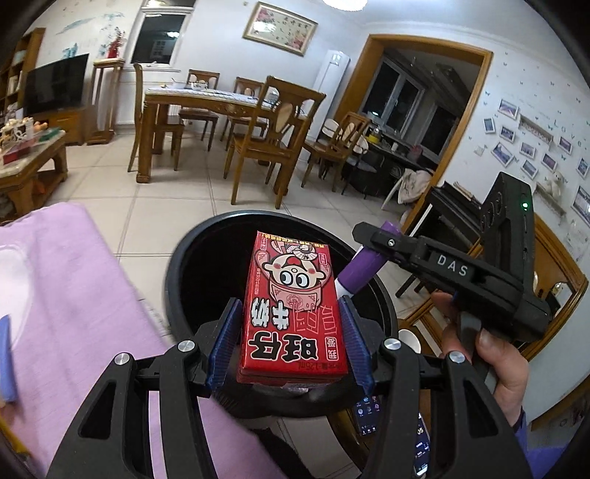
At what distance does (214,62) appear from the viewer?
2.265 meters

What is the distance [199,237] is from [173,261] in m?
0.052

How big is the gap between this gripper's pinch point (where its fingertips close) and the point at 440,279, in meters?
0.104

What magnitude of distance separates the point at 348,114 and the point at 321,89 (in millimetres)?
777

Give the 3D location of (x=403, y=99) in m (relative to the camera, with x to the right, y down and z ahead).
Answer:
(2.347, -3.064, 3.608)

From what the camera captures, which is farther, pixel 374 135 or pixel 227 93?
pixel 374 135

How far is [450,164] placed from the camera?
1677mm

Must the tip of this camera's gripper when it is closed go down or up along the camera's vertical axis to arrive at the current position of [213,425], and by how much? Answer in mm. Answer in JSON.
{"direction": "down", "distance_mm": 86}

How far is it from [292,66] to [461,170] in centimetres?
279.3

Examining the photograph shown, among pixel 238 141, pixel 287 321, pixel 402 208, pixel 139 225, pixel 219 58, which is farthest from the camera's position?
pixel 402 208

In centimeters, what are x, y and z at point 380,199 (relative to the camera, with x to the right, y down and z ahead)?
(135.9, -70.7, 323.0)

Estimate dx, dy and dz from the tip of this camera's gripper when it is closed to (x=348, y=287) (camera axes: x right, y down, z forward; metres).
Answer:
(0.053, 0.003, 0.073)

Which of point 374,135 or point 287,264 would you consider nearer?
point 287,264

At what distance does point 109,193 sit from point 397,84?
16.213 ft

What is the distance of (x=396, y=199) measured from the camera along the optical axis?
10.967ft

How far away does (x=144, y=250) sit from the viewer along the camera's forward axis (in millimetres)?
1106

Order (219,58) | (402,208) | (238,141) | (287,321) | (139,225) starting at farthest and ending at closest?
(402,208), (219,58), (238,141), (139,225), (287,321)

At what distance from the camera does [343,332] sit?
10.6cm

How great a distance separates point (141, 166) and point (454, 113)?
18.518 feet

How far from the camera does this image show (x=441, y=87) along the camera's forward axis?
285.9 centimetres

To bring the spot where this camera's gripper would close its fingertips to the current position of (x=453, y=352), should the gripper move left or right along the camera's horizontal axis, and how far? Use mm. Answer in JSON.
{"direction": "right", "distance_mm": 62}

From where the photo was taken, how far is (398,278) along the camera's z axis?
1.780 m

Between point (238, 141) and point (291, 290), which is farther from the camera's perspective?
point (238, 141)

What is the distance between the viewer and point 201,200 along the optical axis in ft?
5.478

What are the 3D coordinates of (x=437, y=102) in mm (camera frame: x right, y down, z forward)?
(3174, -3112, 3445)

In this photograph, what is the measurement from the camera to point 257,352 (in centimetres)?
9.3

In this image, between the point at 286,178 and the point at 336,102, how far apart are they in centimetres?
227.2
